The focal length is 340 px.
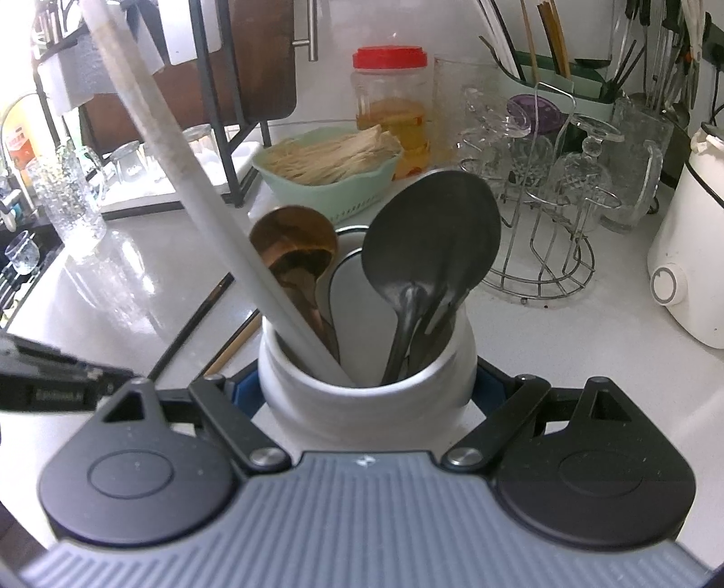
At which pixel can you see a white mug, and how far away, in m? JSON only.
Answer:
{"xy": [367, 399], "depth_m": 0.083}

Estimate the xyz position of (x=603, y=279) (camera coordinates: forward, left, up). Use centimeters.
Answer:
(30.2, -26.1, 0.2)

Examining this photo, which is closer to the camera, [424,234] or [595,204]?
[424,234]

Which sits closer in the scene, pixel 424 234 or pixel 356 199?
pixel 424 234

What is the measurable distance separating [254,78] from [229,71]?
4.1 cm

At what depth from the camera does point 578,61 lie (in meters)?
0.304

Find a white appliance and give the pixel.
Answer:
[688, 252]

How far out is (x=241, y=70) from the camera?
333 millimetres

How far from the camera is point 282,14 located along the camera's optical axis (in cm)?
31.0

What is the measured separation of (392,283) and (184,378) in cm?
23.4

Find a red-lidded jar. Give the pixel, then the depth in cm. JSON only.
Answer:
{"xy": [390, 98], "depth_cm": 35.5}

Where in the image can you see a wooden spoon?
[294, 240]

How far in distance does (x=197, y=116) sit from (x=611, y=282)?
0.552 metres

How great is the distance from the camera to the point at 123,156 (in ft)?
1.250

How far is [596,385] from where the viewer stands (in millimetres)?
74

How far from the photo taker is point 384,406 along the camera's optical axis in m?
0.085

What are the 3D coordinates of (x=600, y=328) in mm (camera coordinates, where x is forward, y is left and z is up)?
(261, -223, -45)

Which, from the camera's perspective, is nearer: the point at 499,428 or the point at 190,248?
the point at 499,428

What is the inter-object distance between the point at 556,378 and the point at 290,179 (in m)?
0.294

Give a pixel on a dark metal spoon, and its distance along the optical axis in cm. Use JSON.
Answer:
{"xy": [429, 240], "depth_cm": 8.9}

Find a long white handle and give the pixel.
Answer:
(182, 172)

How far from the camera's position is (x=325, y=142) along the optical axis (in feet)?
1.043

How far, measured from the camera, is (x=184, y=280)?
335 mm
